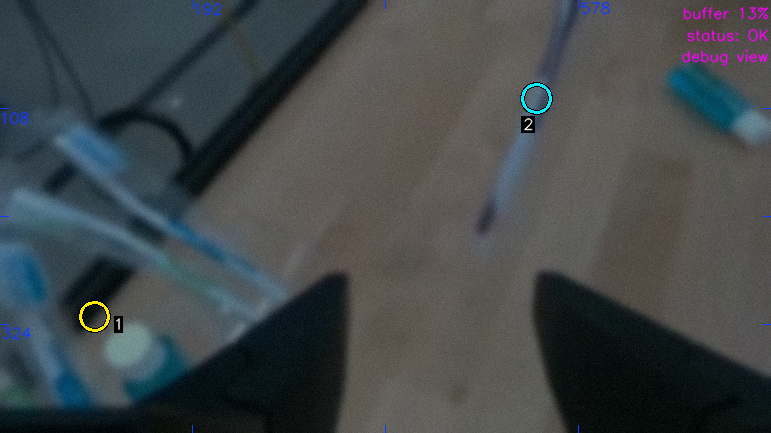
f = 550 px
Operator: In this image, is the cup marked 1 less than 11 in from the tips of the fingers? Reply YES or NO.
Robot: NO
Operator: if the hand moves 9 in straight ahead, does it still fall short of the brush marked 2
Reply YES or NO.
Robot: YES
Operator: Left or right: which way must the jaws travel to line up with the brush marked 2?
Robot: Right
